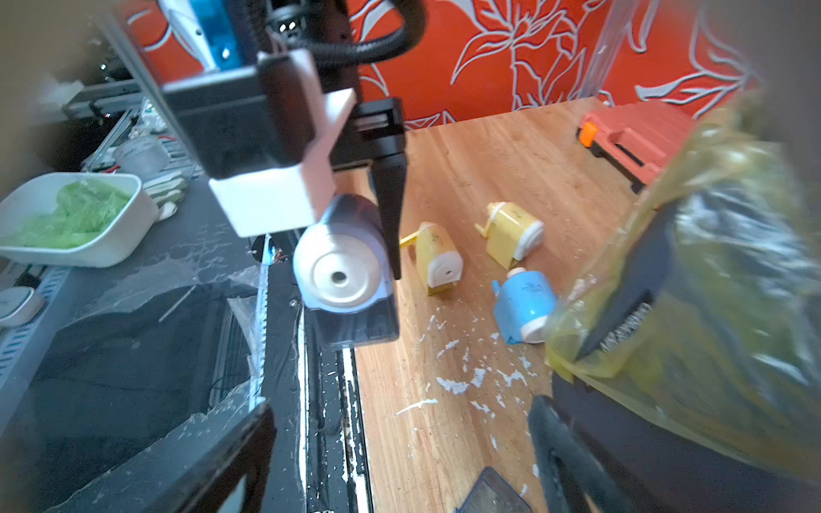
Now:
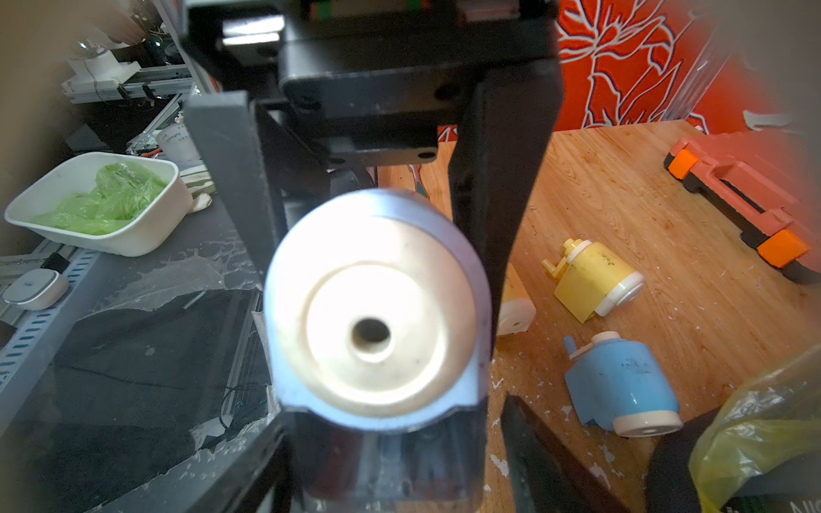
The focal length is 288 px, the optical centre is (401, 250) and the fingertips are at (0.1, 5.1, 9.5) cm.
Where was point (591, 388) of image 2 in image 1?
[506, 312]
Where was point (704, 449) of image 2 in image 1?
[555, 323]
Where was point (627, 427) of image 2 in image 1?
[528, 332]
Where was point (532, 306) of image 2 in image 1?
[459, 258]
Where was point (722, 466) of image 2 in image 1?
[566, 331]
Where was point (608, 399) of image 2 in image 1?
[515, 316]
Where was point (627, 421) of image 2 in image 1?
[528, 327]
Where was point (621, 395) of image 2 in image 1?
[523, 309]
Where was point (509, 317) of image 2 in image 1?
[441, 267]
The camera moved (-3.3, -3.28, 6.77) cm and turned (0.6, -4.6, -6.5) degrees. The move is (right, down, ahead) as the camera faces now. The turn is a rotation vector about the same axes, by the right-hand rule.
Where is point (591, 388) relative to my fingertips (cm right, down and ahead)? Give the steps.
Match in image 1: (506, 312)
Lens distortion: small
Corrected for the turn = (506, 312) rotated by (-0.6, 4.6, 6.5) degrees = (525, 330)
Shift in x = 525 − 591 = -66 px
Pixels from centre = 525 − 401 = 124 px
Depth = (focal length × move right − pixels from centre × move ahead) / shift = (288 × (-3.3) − 124 × 6.77) / (-66) = (-950.4 − 839.48) / (-66) = -1789.88 / (-66) = 27.1 cm
Right of the camera ≈ 17.9 cm
Down from the camera ≈ 12.2 cm
From the fingertips = (right, down, depth) − fingertips = (17.9, 12.2, 27.1) − (0.1, 5.1, 9.5) = (17.8, 7.1, 17.6) cm
Would the fingertips close on that exact spot? no
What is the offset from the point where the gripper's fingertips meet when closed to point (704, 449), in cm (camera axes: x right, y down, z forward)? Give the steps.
Match in image 1: (555, 323)
Lens distortion: small
Corrected for the turn = (555, 323) rotated by (-0.6, 4.6, 6.5) degrees = (577, 349)
Shift in x = 577 − 704 = -127 px
Pixels from centre = 577 − 401 = 176 px
Depth = (focal length × move right − pixels from centre × move ahead) / shift = (288 × (-3.3) − 176 × 6.77) / (-127) = (-950.4 − 1191.52) / (-127) = -2141.92 / (-127) = 16.9 cm
Right of the camera ≈ 17.8 cm
Down from the camera ≈ 11.0 cm
From the fingertips = (right, down, depth) − fingertips = (17.8, 11.0, 16.9) − (0.1, 5.1, 9.5) = (17.7, 5.9, 7.4) cm
Would the fingertips close on that exact spot? no
